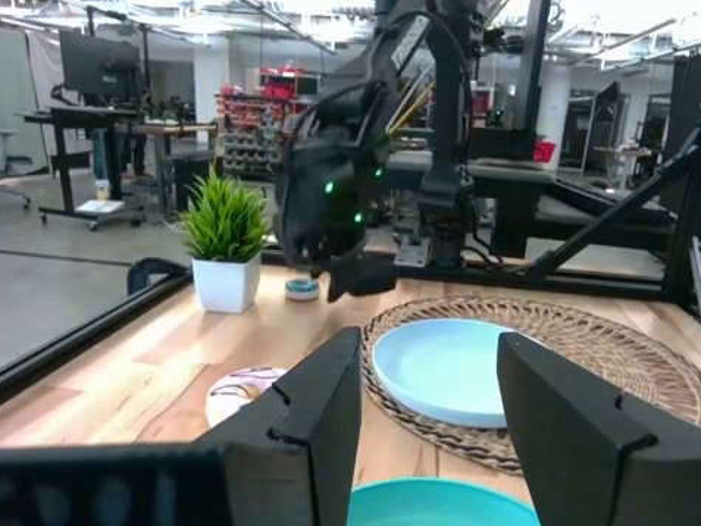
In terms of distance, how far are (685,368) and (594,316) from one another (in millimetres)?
126

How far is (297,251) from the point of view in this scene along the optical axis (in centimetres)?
50.5

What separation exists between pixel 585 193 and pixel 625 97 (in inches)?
132.72

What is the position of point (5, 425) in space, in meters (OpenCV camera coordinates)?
(-0.247, 0.117, 0.360)

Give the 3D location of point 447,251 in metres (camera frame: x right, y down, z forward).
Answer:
(0.148, -0.016, 0.711)

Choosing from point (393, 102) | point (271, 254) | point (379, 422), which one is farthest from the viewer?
point (271, 254)

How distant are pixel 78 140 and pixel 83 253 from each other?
1.409 m

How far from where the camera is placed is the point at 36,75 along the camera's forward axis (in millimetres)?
3869

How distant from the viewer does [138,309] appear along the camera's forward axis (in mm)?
559

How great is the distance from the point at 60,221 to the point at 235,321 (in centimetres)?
360.5

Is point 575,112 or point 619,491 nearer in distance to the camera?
point 619,491

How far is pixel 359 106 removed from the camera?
1.527 feet

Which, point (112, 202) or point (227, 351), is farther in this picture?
point (112, 202)

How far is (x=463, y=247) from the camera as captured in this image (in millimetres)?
721

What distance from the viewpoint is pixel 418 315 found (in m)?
0.558

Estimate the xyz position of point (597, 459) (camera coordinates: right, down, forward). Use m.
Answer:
(0.035, 0.027, 0.063)

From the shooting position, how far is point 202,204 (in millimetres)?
567

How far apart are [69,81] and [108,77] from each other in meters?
0.249

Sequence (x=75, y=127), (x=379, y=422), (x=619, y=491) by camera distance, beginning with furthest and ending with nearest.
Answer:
(x=75, y=127), (x=379, y=422), (x=619, y=491)

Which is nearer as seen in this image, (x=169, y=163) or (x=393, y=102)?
(x=393, y=102)

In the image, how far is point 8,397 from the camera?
40.3 centimetres

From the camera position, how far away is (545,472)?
79mm

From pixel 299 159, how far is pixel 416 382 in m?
0.238
